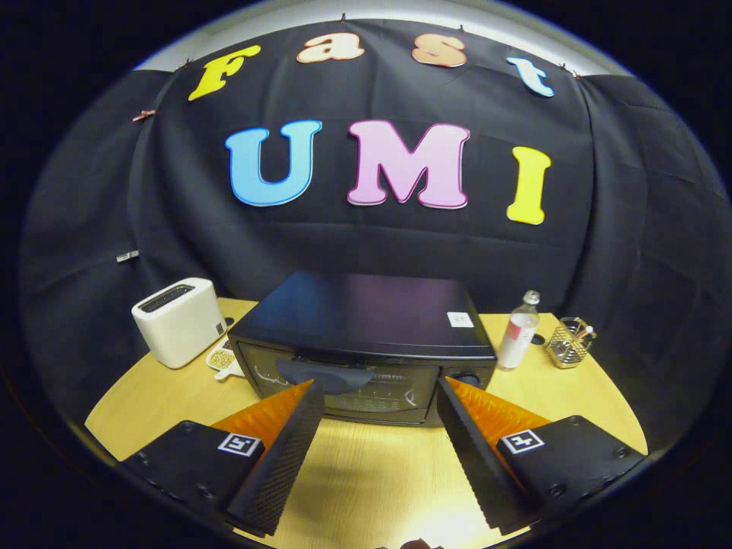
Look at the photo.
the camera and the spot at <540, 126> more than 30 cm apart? Yes.
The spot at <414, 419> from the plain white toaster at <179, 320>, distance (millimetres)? Approximately 501 mm.
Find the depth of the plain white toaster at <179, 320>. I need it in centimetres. Approximately 41.8 cm.
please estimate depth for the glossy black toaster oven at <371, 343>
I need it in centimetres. Approximately 25.9 cm.
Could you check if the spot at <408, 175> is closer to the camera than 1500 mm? Yes.
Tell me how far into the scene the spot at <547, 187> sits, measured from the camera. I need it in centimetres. Approximately 69.5 cm.
